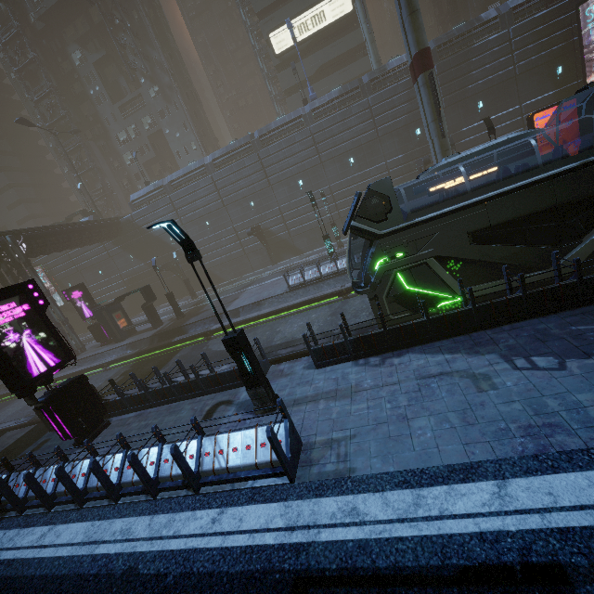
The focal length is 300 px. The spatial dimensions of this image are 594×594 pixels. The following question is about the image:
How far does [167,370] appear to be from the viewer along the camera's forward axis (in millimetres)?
18250

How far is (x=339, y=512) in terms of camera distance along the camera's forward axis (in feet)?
16.4

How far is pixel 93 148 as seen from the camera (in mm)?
48250

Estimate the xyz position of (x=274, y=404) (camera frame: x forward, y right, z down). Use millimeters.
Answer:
(8273, -633, 2986)

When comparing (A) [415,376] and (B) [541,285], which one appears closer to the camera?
(A) [415,376]

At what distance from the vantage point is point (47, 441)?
12383 millimetres

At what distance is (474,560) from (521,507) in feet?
3.30

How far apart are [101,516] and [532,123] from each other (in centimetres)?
2529

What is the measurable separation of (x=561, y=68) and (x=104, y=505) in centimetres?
4060

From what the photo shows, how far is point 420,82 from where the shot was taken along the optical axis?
672 inches

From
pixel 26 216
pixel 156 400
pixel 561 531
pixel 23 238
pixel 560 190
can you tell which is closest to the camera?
pixel 561 531

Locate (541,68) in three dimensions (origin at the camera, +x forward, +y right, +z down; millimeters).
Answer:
(25438, 20946, -19595)

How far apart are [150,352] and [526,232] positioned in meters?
23.4

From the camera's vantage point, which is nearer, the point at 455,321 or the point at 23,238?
the point at 455,321

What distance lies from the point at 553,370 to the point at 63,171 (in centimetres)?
6908

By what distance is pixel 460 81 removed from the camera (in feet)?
87.1

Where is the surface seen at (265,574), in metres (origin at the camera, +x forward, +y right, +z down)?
(4.55, -0.48, 4.25)

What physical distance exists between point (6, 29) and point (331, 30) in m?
47.5

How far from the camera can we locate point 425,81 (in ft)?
55.1

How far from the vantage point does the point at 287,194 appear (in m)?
32.8

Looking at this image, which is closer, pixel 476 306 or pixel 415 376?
pixel 415 376

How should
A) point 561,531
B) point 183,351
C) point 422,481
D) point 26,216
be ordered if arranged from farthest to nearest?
point 26,216 > point 183,351 > point 422,481 > point 561,531

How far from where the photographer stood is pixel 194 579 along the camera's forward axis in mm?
4883
